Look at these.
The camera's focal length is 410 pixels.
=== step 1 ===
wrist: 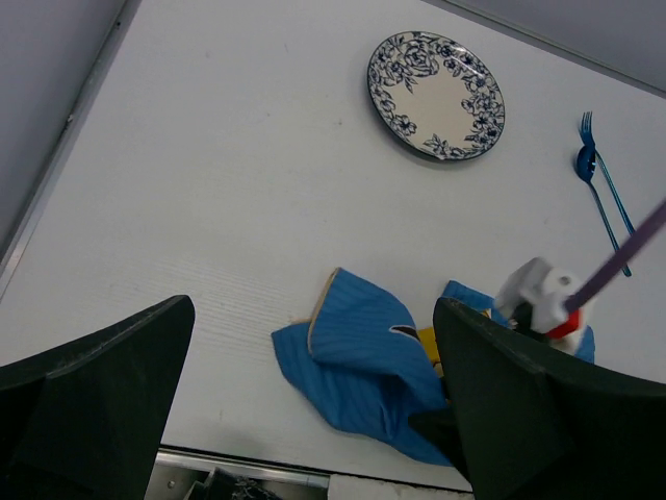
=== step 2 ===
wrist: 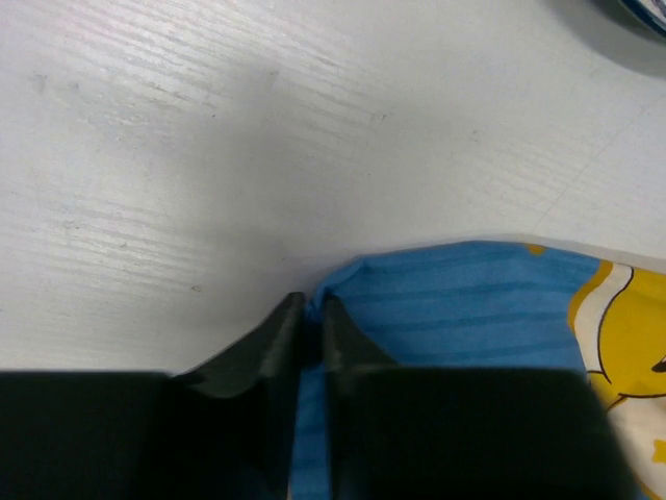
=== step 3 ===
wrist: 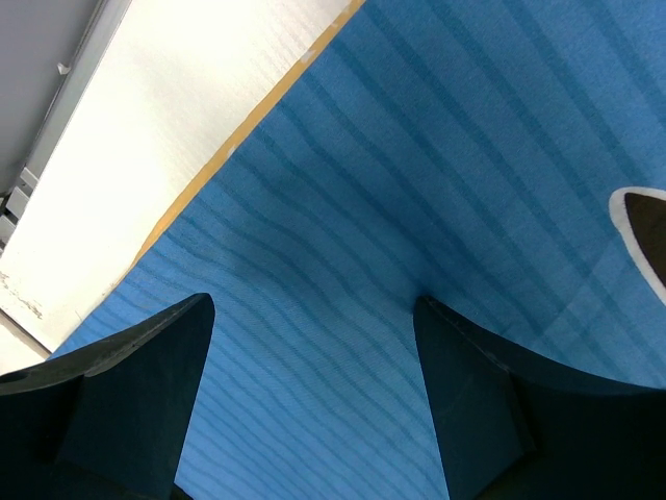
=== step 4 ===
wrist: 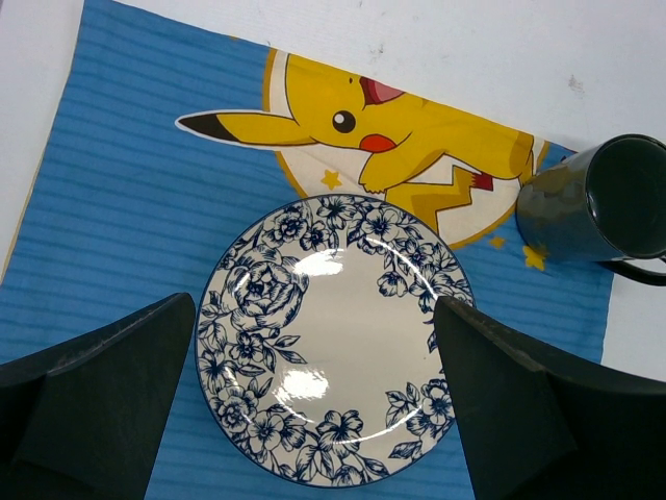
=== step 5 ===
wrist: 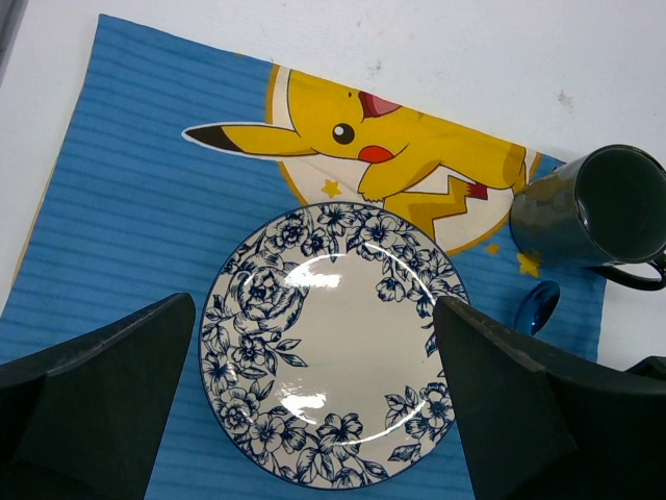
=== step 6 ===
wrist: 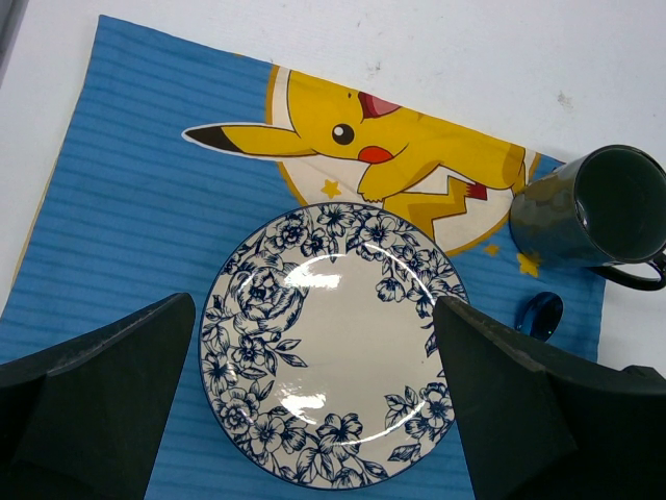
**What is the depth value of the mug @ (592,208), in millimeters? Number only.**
358

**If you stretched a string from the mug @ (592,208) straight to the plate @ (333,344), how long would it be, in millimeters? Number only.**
259

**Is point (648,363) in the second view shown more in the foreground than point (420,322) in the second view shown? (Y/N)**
N.

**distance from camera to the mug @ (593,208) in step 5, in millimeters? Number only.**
358

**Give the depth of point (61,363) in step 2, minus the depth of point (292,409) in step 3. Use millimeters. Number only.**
-63

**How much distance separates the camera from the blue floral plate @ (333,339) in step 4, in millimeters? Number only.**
314

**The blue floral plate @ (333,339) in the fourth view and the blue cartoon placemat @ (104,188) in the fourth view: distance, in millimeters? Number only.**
203

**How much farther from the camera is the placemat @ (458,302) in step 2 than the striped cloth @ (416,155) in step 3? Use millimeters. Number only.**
34

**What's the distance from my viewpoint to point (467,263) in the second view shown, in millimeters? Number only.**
151

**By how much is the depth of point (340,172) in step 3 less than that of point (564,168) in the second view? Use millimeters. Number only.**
26

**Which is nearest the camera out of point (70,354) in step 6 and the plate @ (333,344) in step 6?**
point (70,354) in step 6

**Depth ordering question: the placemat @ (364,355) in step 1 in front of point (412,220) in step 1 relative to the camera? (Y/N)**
Y.

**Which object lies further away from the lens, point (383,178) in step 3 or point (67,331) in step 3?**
point (67,331) in step 3

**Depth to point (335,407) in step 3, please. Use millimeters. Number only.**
188

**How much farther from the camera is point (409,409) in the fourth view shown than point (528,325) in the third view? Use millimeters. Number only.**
182

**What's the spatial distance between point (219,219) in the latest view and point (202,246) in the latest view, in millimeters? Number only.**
25

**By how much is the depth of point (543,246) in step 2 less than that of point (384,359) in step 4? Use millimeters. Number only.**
160

